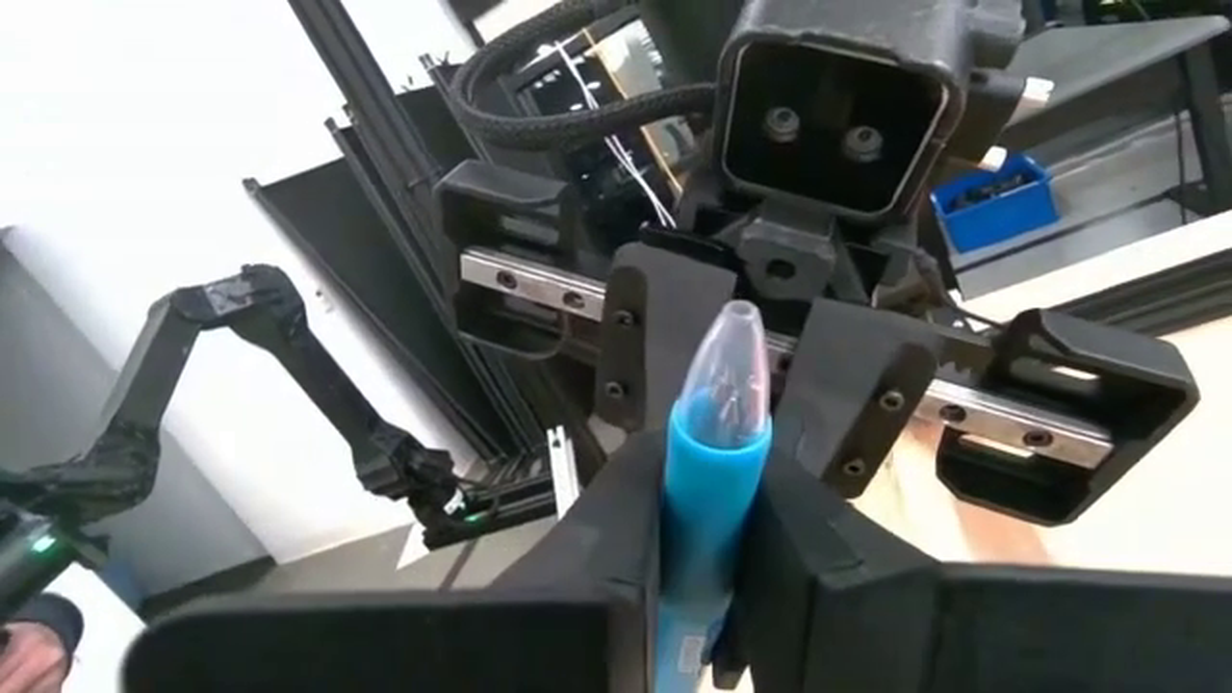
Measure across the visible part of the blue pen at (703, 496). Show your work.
Real size ≈ 1.1 cm
Edges: (665, 494), (751, 500)
Apparent size = sqrt((751 - 665)^2 + (500 - 494)^2) = 86 px
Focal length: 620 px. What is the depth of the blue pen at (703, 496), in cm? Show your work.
Distance = focal length * real size / apparent size = 620 * 1.1 / 86 = 7.9 cm
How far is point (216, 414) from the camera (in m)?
3.227
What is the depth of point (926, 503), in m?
0.487
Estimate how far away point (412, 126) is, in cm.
60.4
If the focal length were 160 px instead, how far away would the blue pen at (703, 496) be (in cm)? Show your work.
Distance = focal length * real size / apparent size = 160 * 1.1 / 86 = 2.0 cm
